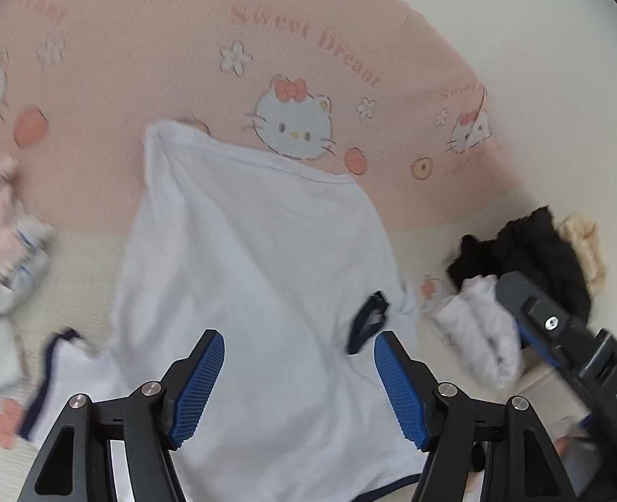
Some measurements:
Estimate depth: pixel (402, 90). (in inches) 17.9 in
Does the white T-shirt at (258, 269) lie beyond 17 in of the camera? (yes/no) no
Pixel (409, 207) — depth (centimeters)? 59.3 cm
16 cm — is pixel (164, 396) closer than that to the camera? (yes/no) yes
